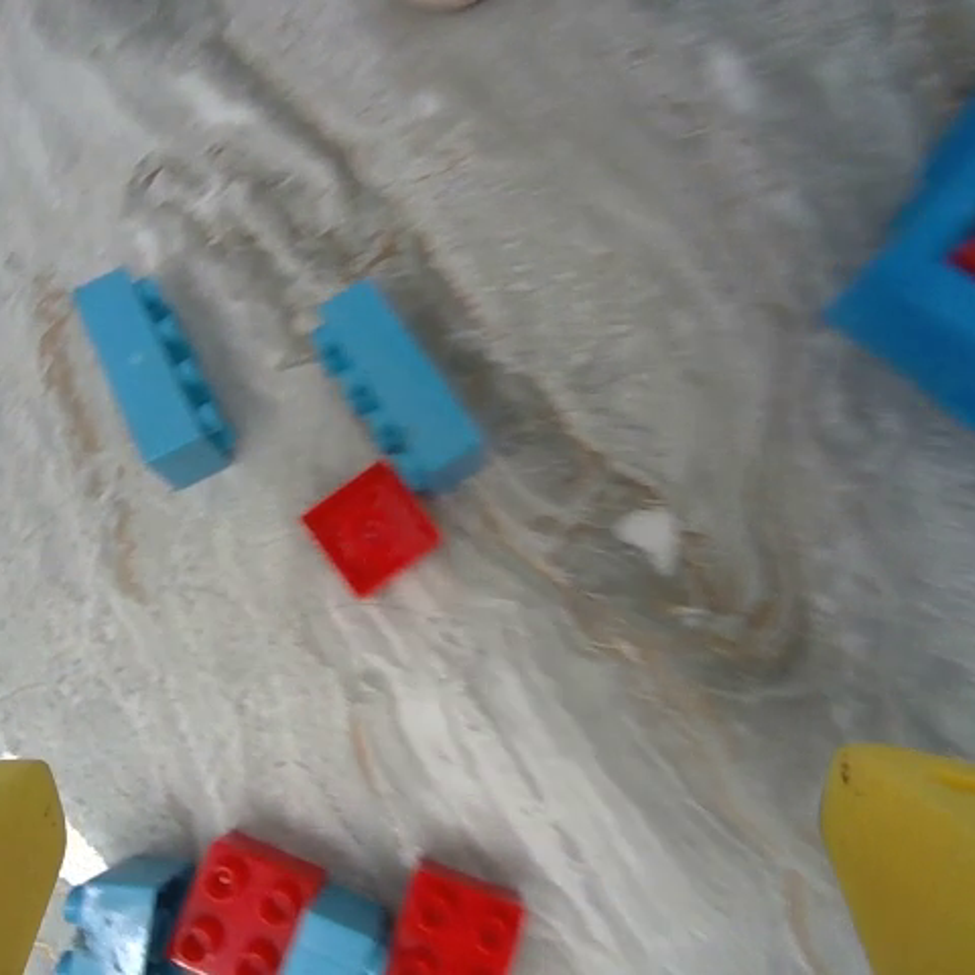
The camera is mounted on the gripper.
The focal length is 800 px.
Ignoring left-right and up-down, how far ahead of the fingers along the approach axis is the red lego at (252, 892)? Answer in mm.
Answer: The red lego at (252, 892) is 76 mm ahead.
What's the left-right and up-down distance between where the gripper is pointing and the red lego at (252, 892)? Answer in mm.
Answer: The offset is 49 mm left and 116 mm down.
